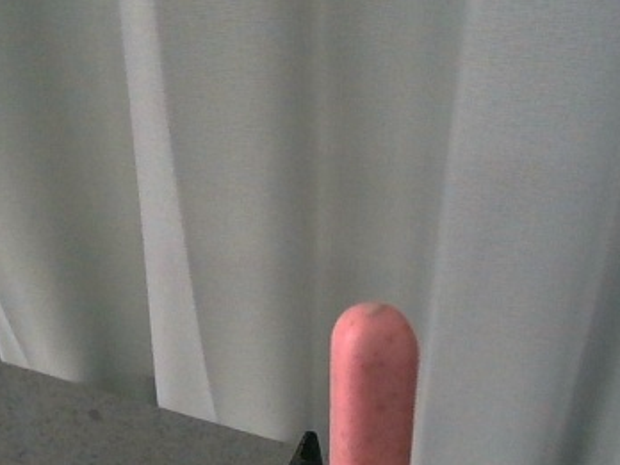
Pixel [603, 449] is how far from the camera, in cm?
Maybe 44.3 cm.

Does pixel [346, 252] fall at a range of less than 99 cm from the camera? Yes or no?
yes

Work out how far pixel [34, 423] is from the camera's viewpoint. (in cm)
Depth: 51.4 cm.

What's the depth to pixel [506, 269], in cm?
Close to 37.2 cm.

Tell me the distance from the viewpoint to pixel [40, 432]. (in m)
That's 0.505 m.

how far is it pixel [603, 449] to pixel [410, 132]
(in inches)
That's roughly 9.2 in.

